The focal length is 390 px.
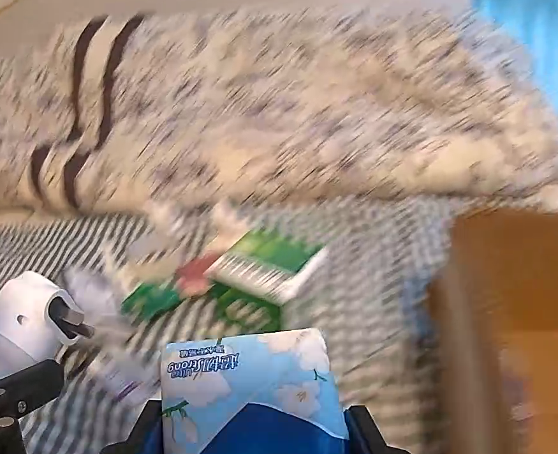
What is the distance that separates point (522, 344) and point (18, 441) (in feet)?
1.357

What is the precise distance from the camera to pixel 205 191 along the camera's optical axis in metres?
0.599

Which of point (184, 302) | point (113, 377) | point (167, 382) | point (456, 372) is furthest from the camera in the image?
point (184, 302)

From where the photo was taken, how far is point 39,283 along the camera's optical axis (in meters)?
0.161

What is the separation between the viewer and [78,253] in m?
0.573

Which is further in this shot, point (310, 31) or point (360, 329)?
point (310, 31)

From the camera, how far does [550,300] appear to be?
319 mm

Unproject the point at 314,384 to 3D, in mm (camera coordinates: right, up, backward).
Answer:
(10, -44, -105)

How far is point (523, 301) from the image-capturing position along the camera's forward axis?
32.5 centimetres

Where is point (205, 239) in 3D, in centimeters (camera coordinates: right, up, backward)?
(-10.4, -1.6, -55.8)

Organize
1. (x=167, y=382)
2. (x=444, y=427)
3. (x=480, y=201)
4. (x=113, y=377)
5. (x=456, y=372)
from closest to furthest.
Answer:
1. (x=167, y=382)
2. (x=456, y=372)
3. (x=444, y=427)
4. (x=113, y=377)
5. (x=480, y=201)

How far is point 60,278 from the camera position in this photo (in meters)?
0.527

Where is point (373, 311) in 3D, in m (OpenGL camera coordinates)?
(0.101, -0.088, -0.405)

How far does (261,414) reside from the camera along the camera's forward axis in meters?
0.098

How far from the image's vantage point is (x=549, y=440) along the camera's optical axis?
249mm

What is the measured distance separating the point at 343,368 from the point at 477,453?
17.6 centimetres

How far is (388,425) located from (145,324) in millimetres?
289

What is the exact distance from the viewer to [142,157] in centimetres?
65.1

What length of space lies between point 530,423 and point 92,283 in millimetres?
494

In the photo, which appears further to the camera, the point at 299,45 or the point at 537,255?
the point at 299,45

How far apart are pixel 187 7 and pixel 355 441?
1.379m

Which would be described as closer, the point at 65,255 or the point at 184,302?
the point at 184,302

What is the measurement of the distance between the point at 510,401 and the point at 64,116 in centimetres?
99.9
